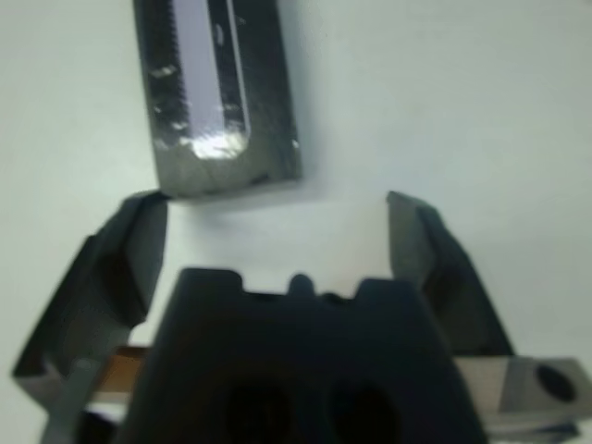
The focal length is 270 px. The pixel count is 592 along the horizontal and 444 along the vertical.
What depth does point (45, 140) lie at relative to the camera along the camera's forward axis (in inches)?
5.65

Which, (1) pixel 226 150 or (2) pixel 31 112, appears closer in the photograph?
(1) pixel 226 150

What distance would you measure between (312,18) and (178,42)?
6.4 centimetres

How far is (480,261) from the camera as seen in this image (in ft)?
0.41

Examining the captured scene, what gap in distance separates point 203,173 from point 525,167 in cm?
14.1

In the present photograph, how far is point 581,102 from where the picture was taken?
0.12 metres

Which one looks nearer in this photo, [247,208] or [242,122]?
[242,122]

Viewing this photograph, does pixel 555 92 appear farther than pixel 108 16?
No

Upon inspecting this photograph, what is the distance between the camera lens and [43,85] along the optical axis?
0.14 metres

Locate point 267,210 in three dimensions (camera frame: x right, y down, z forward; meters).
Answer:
(-0.006, -0.006, 0.131)

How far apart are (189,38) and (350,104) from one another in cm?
7.5

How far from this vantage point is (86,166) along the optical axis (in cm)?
14.1

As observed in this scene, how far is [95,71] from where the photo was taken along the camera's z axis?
0.463ft

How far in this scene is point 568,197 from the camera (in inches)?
4.63

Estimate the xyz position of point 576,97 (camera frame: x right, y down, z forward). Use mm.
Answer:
(132, -56, 115)

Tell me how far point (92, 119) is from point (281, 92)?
4.06 inches

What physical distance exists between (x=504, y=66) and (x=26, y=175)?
24.3 centimetres

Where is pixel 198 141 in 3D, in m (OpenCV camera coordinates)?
(-0.033, -0.034, 0.111)

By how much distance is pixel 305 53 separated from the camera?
13.1 cm

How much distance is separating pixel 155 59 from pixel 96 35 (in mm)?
62

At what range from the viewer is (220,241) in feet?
0.44
